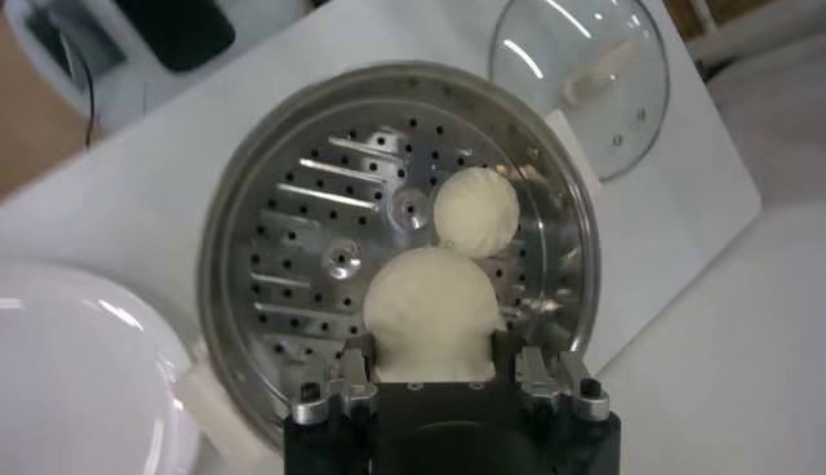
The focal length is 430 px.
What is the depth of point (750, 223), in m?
0.67
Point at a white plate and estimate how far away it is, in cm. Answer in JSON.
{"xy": [76, 373], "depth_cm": 42.6}
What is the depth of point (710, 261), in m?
0.65
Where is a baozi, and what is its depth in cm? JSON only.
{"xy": [475, 211], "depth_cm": 33.8}
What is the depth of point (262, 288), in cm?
34.1
